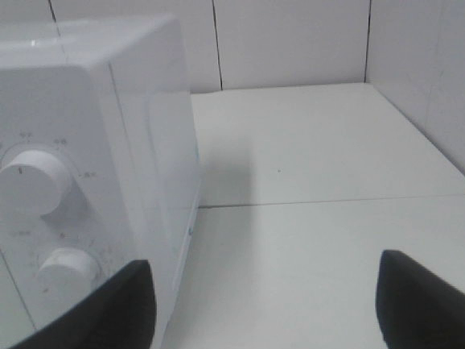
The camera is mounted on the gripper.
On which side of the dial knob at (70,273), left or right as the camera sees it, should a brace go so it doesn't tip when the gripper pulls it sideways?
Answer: right
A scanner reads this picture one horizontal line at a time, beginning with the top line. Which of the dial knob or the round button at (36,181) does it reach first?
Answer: the round button
